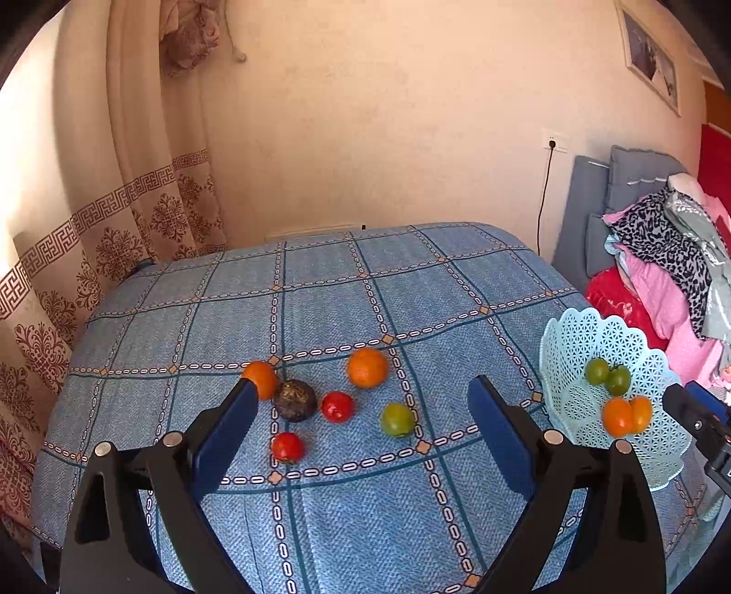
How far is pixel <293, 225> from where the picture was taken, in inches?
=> 43.7 in
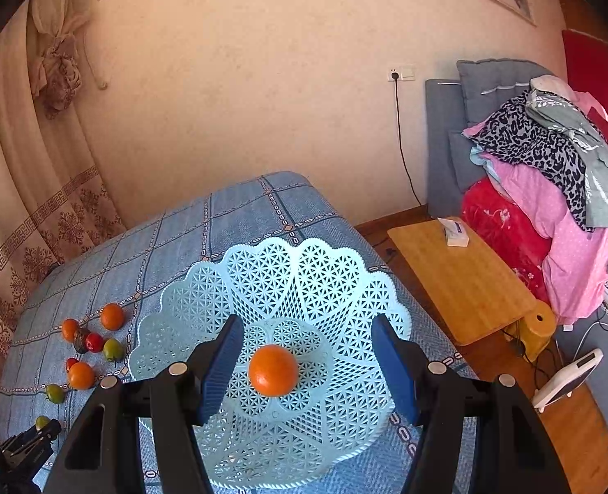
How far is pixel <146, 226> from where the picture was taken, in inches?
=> 20.0 in
